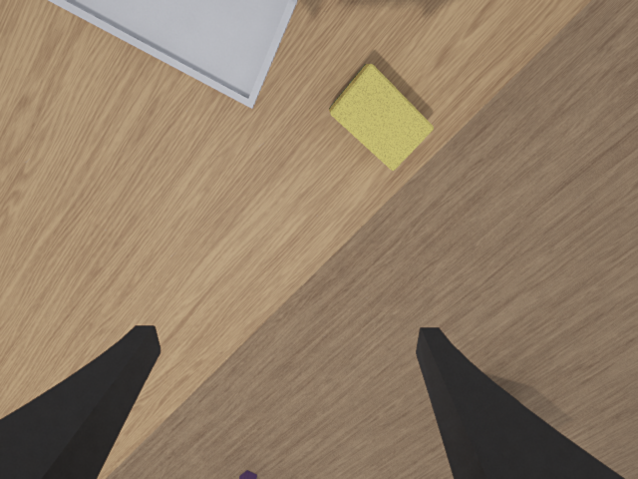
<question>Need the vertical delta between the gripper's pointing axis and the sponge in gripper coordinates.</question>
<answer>Seen from the wrist camera, the sponge sits off the gripper axis vertically, at 3.7 cm up.</answer>
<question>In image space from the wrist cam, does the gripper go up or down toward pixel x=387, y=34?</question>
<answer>In my own camera frame, to point at pixel x=387, y=34 I have to go up.</answer>
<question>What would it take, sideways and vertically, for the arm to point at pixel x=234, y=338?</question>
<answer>The alignment correction needed for pixel x=234, y=338 in the end effector's frame is 11.5 cm left and 27.8 cm down.</answer>
